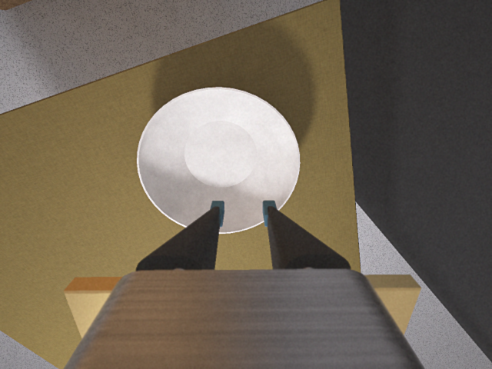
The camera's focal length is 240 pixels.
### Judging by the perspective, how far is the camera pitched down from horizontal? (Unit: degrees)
60 degrees

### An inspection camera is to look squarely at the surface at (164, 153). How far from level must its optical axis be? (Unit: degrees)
53 degrees

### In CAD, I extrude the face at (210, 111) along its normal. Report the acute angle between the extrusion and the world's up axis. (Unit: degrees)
33 degrees

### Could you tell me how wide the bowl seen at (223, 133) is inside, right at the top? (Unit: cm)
24.3 centimeters

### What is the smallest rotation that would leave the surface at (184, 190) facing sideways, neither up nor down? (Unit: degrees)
55 degrees

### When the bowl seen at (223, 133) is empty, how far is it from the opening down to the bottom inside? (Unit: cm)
6.2 centimeters

